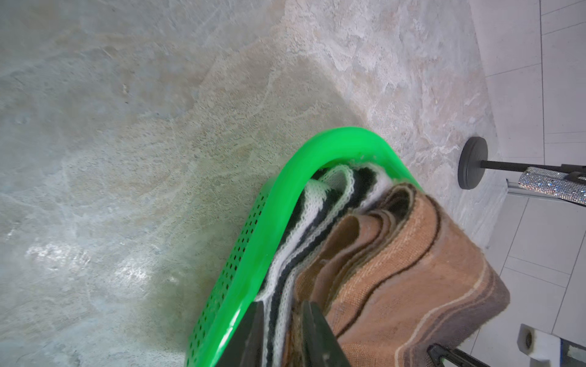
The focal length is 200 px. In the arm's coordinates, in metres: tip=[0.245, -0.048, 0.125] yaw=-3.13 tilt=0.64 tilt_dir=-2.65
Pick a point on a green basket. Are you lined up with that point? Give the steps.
Green basket: at (345, 144)
Going straight down, the gripper lands at: (261, 273)
Error right in the image ≈ 0.067 m
Error up in the image ≈ 0.068 m
Image right, in the arm's axes = (cos(yaw), sin(yaw)) = (cos(-3.13), sin(-3.13)) = (-1.000, -0.012)
Image up, in the arm's axes = (-sin(yaw), cos(yaw)) = (0.012, -1.000)
Move = error right * image right + error up * image up = 0.067 * (-1.000, -0.012) + 0.068 * (0.012, -1.000) = (-0.066, -0.069) m
Goal = tip + move = (0.245, -0.048) + (-0.066, -0.069) = (0.179, -0.117) m
Length of the move = sqrt((-0.066)^2 + (-0.069)^2) = 0.095 m
Lined up (within 0.02 m)? 0.095 >= 0.02, so no
